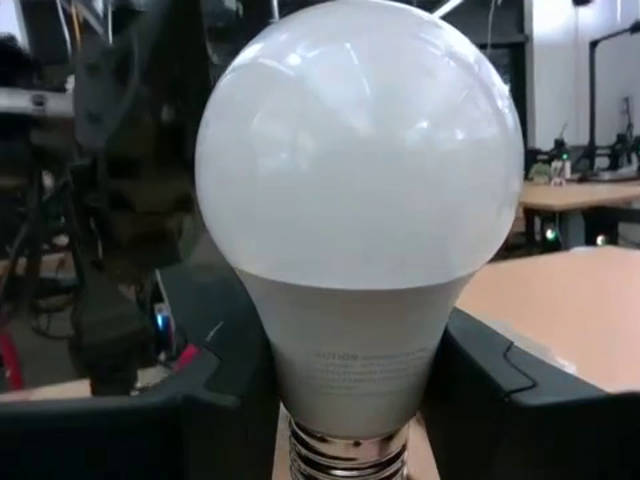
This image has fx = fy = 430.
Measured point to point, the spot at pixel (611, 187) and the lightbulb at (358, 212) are 114.9 inches apart.
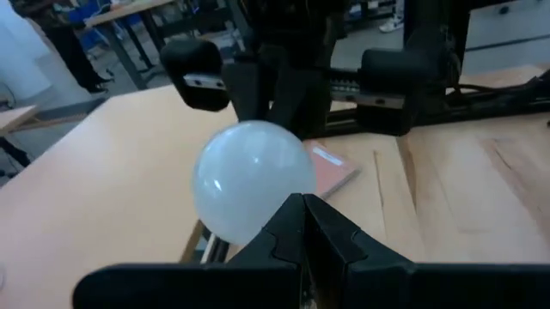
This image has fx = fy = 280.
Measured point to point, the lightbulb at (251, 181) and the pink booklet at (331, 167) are 15.9 inches apart.
